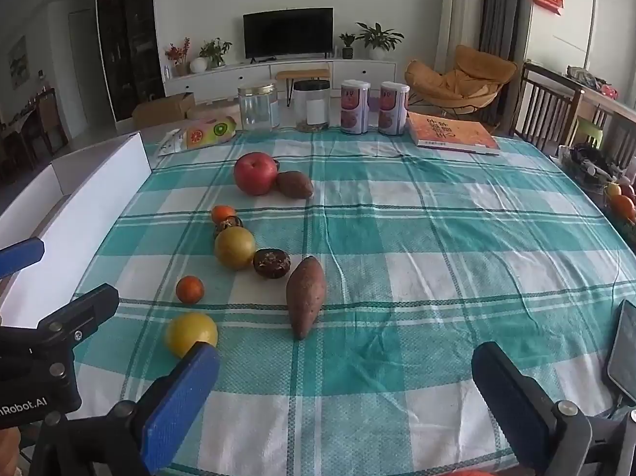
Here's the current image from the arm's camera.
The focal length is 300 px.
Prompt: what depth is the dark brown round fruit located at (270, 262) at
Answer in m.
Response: Its depth is about 0.312 m.

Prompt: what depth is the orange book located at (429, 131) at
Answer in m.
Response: Its depth is about 0.609 m.

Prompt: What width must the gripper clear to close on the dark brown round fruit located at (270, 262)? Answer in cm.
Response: roughly 4.0 cm

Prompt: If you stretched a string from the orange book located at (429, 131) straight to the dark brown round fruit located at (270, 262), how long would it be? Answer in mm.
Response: Estimated: 494 mm.

